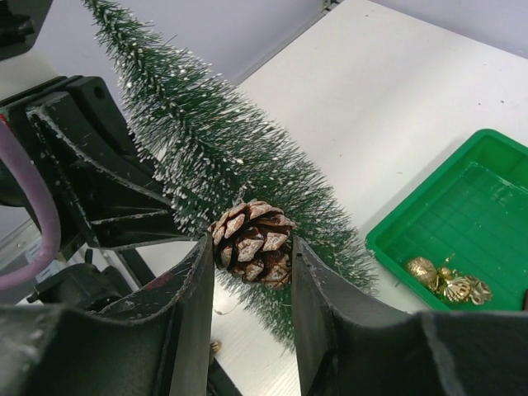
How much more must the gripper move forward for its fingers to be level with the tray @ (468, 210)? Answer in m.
0.199 m

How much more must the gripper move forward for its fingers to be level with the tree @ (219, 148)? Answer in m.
0.048 m

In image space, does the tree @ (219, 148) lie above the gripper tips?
yes

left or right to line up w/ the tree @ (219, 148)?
left

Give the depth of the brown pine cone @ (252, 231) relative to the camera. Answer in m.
0.135 m

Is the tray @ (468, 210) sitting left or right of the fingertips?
right

